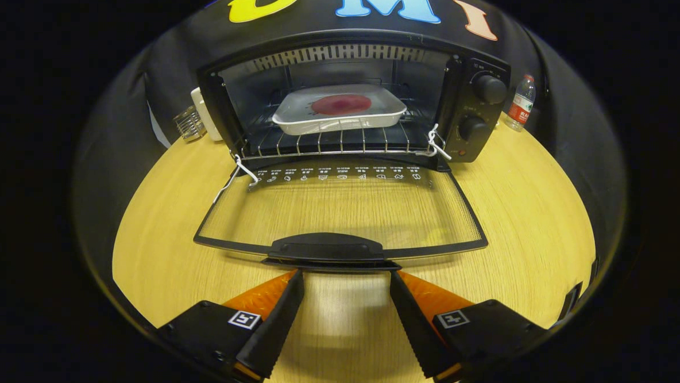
(1) Which of the two, the spot at (337, 232) or the spot at (264, 198), is further from the camera? Answer in a sentence.
Solution: That would be the spot at (264, 198).
(2) What is the Euclidean distance between the door handle near (326, 246) and the spot at (264, 198) (centimeters)? No need to be exact. Answer in a sentence.
Solution: They're about 13cm apart.
(3) What's the camera's distance to the door handle near (326, 246) (centimeters)? No need to be exact. Tell me briefly.
Solution: Depth: 13cm.
